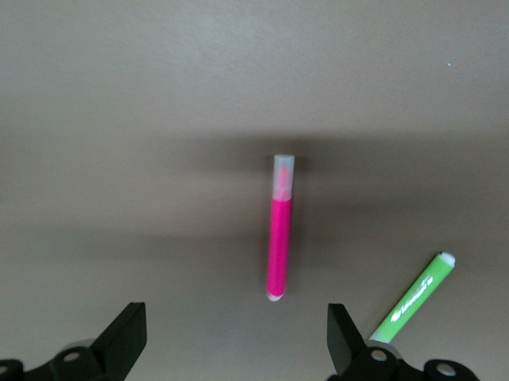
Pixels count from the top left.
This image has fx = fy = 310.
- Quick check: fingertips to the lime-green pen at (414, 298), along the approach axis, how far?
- approximately 4.1 inches
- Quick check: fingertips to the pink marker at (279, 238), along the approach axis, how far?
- approximately 3.9 inches
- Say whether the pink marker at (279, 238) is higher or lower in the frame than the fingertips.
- higher
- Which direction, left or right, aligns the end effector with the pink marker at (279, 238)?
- right
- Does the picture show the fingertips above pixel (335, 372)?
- yes
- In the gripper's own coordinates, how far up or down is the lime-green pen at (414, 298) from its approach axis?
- down 1.6 inches
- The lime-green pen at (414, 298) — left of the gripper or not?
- no
